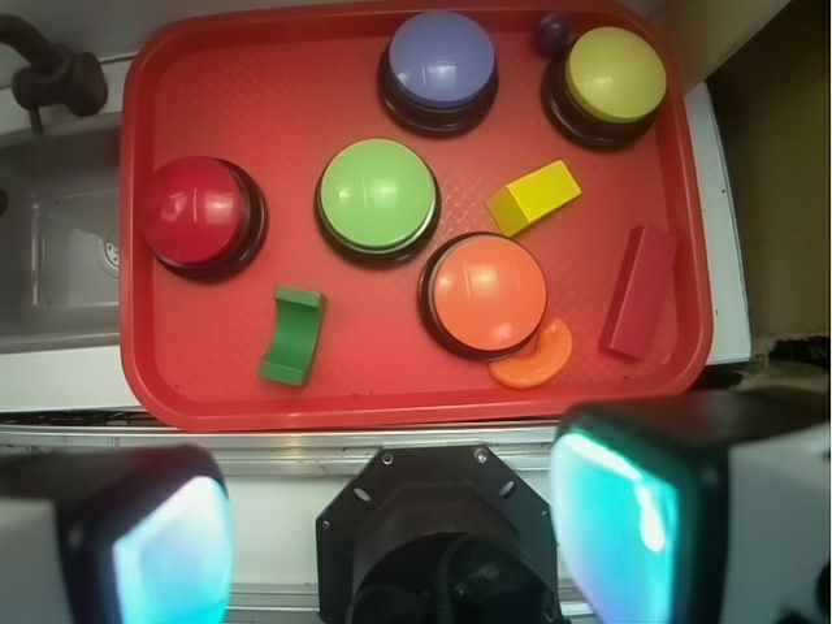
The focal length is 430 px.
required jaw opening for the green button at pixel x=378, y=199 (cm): 8
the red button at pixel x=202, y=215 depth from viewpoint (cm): 27
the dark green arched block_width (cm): 3
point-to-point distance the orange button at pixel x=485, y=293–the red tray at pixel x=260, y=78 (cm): 23
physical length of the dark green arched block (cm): 6
